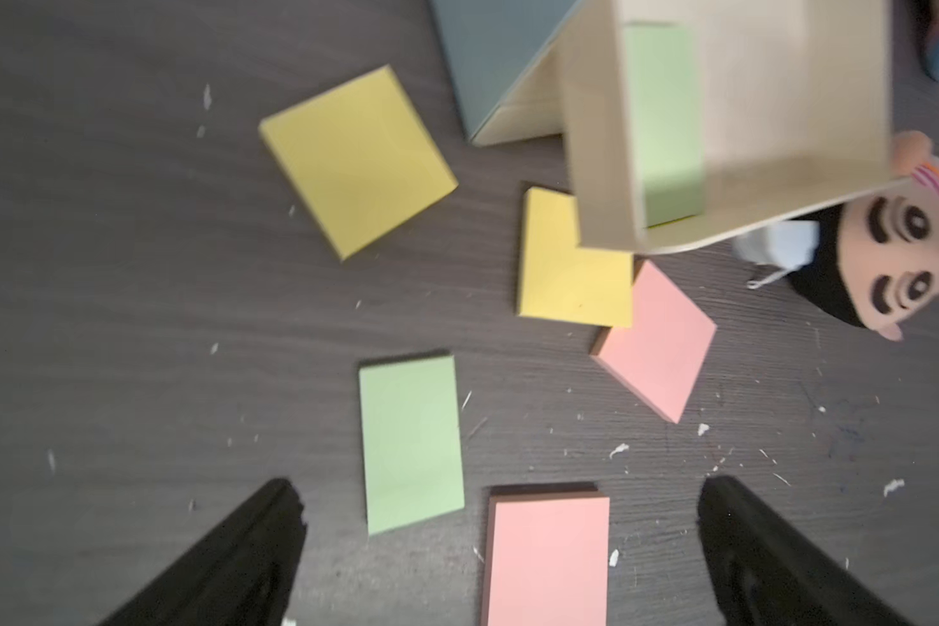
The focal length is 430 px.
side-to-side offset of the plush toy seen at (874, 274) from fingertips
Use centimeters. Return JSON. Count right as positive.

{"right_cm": 27.1}

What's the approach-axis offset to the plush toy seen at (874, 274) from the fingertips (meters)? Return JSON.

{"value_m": 0.204}

